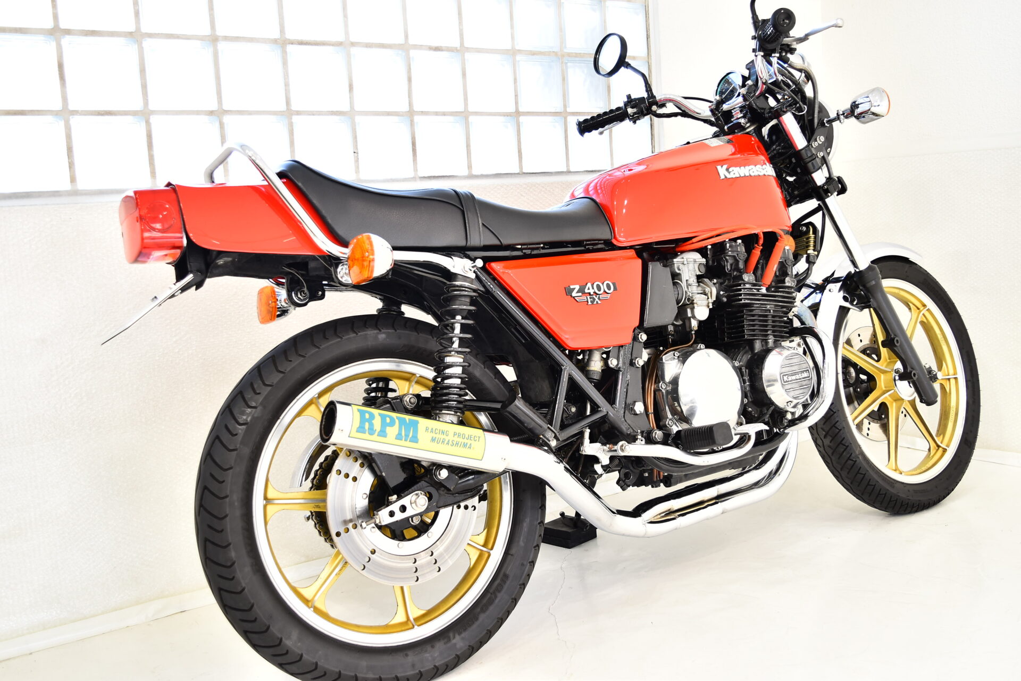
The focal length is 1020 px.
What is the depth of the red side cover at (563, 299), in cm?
187.9
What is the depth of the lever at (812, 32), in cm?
208.0
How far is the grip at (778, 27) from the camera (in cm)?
206.8
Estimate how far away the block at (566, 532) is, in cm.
244.0
